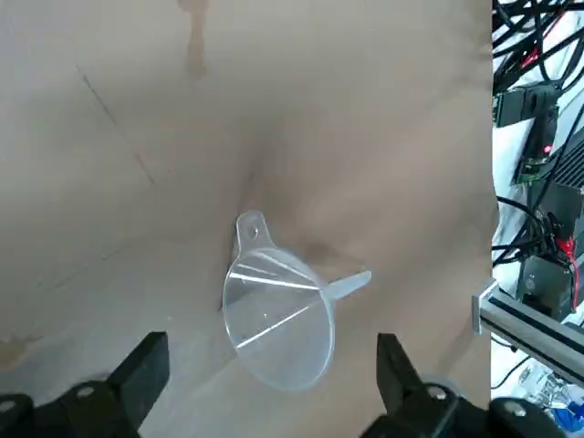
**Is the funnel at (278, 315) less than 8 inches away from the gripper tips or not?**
Yes.

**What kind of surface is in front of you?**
It is a plain brownish surface with some stains and scratches.

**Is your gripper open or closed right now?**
My gripper is open.

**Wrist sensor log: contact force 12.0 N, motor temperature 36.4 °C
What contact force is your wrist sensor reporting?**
The contact force is 12.0 N.

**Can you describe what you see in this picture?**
I see a translucent plastic funnel lying between my two black gripper fingers, with cables, electronics and a metal rail off to the right.

